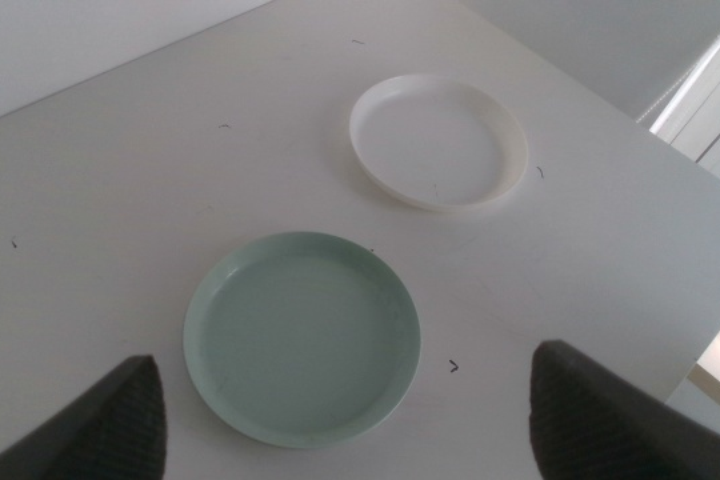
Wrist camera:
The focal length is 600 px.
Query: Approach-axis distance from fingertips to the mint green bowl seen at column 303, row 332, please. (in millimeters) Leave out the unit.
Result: 356
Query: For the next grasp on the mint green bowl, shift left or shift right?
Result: left
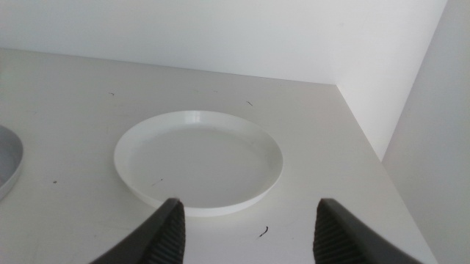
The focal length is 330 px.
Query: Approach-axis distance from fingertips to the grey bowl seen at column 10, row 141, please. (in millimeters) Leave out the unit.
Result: 244
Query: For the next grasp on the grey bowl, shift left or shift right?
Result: left
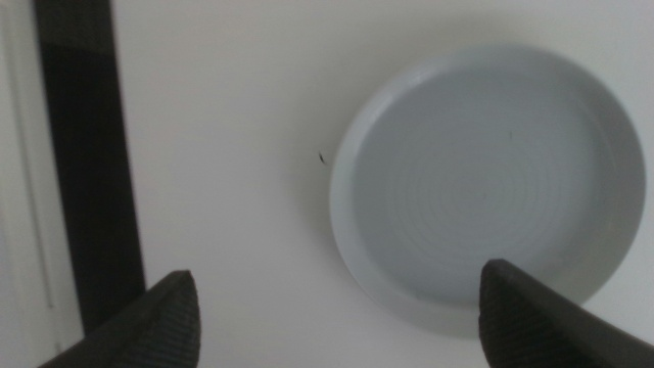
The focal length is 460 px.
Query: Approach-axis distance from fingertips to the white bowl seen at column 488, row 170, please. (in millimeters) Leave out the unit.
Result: 168
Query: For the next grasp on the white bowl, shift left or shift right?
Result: right
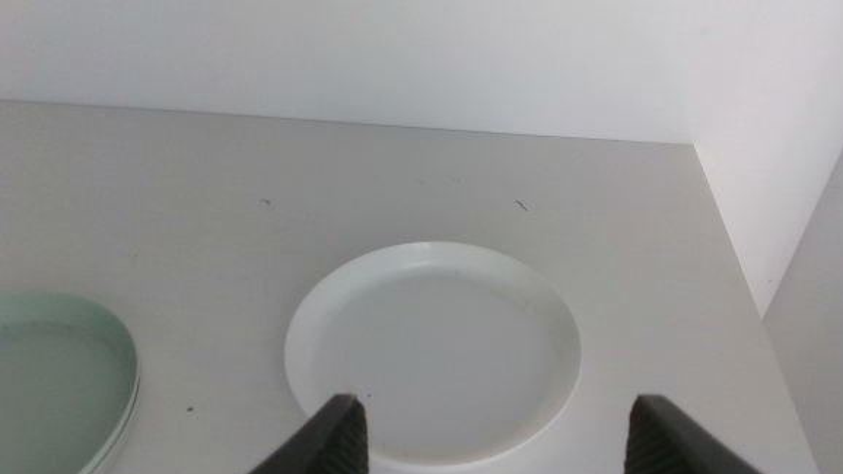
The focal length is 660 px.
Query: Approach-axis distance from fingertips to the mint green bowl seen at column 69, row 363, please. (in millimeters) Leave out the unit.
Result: 261
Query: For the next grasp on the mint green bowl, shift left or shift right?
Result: left
